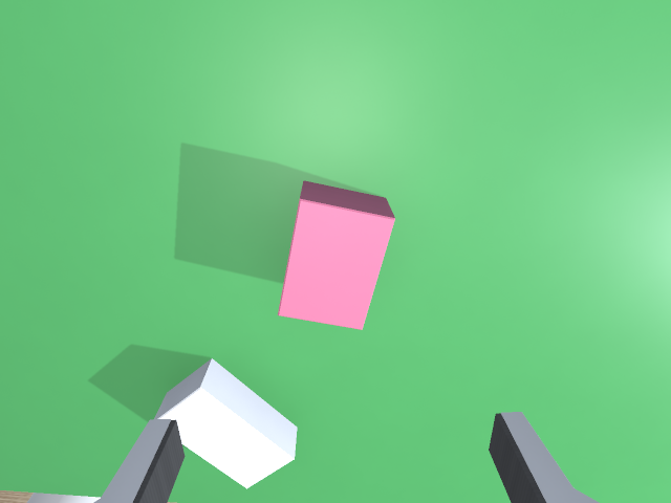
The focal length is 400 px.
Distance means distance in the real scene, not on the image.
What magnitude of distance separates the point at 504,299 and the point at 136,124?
25.5cm

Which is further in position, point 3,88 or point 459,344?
point 459,344

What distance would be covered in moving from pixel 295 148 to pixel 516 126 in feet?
0.416

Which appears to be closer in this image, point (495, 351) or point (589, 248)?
point (589, 248)

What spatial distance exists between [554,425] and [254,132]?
32.4 cm

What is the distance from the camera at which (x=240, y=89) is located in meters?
0.216

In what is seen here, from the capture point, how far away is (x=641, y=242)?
25.8cm

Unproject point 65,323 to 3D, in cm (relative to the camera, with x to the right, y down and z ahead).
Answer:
(-18.7, 5.0, 27.6)

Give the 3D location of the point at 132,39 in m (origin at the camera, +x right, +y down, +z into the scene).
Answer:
(-0.104, -0.109, 0.205)

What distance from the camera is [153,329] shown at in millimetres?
279

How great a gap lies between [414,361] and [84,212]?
0.794 feet

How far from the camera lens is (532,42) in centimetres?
20.9

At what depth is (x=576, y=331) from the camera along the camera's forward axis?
0.287 meters

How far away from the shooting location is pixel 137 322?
27.6 centimetres

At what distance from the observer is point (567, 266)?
26.5 cm

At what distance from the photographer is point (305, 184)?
22.8 cm

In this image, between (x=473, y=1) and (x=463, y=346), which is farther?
(x=463, y=346)

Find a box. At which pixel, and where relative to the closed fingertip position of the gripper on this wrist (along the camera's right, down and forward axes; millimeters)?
(334, 255), offset (-1, -54, 93)
